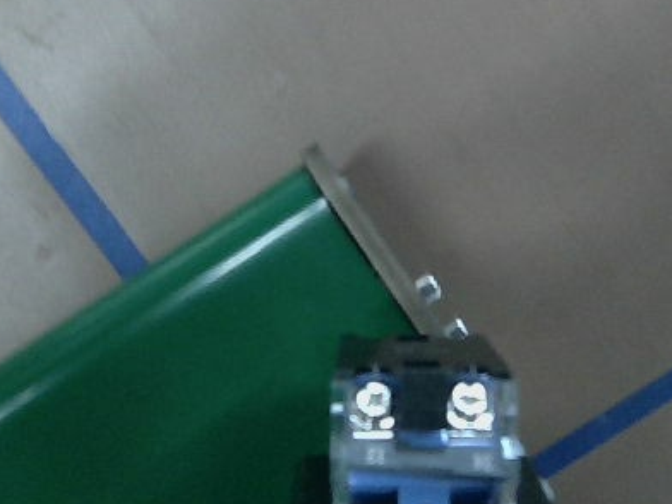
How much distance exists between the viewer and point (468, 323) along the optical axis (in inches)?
10.55

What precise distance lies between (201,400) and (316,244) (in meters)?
0.048

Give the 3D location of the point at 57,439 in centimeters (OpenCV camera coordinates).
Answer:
(-6.8, 4.6, 19.9)

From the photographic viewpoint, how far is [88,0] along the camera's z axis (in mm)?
243

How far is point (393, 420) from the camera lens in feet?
0.446

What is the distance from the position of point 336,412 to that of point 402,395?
1.2 centimetres

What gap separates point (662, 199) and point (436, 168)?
0.253 ft

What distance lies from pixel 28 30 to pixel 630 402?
23.3cm

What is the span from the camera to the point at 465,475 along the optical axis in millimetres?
132

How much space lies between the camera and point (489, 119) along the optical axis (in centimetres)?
25.4

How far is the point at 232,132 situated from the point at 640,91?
133 millimetres

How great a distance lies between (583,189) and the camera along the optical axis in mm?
260

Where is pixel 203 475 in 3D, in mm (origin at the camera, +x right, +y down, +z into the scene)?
(-33, 56, 202)

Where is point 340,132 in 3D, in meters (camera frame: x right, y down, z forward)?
(0.001, -0.038, 0.253)

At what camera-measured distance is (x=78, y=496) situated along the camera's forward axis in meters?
0.202

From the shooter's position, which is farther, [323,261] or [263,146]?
[263,146]

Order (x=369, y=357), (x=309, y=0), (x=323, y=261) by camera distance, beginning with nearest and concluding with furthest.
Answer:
(x=369, y=357) → (x=323, y=261) → (x=309, y=0)

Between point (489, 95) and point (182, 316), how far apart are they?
0.123m

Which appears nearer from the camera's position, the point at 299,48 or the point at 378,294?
the point at 378,294

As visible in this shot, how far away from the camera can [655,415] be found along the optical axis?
27.7 centimetres

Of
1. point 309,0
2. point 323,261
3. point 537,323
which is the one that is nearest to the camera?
point 323,261

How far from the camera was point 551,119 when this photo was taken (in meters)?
0.254

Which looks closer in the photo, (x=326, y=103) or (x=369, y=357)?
(x=369, y=357)
